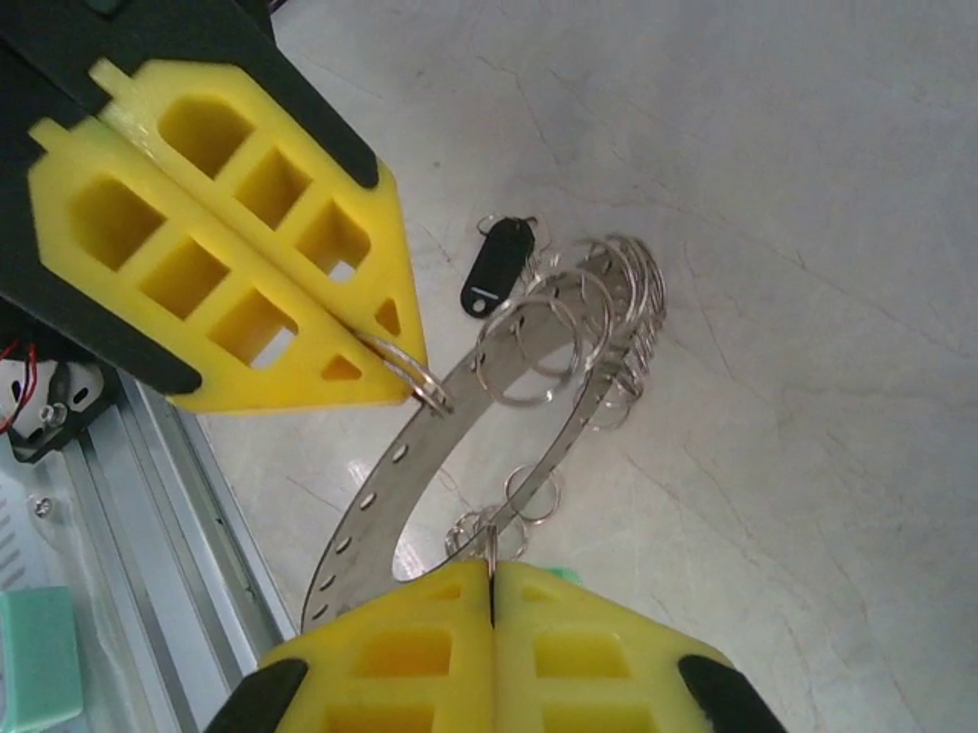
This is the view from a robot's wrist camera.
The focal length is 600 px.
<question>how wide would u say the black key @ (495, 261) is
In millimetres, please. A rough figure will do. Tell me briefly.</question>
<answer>roughly 21 mm</answer>
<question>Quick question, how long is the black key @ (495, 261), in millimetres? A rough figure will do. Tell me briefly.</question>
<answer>About 48 mm.</answer>
